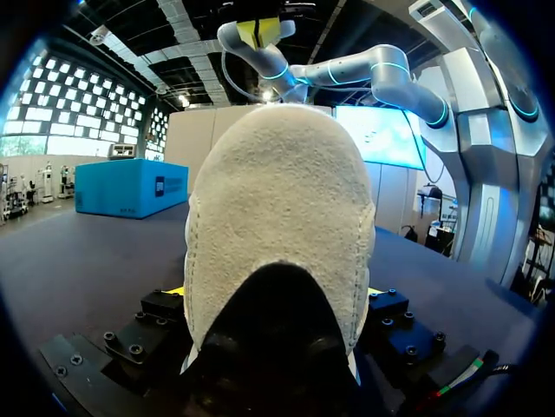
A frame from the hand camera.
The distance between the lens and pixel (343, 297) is 61 mm.
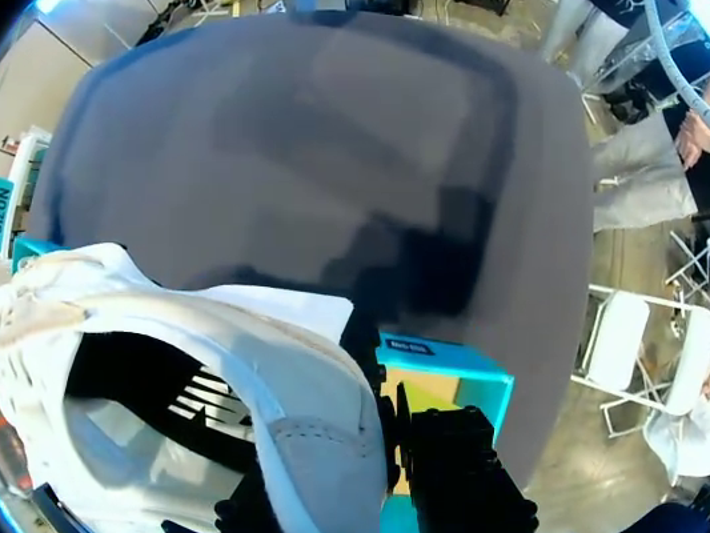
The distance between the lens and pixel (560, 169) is 400 mm.
